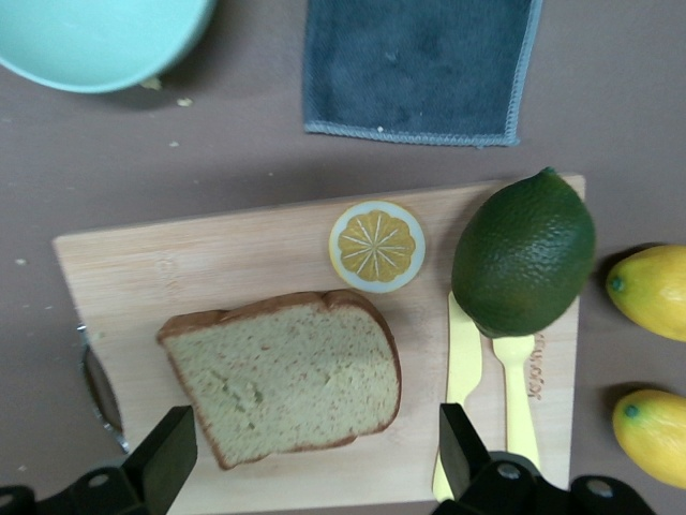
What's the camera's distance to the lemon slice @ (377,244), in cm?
25.4 cm
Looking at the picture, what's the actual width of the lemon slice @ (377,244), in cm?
5.8 cm
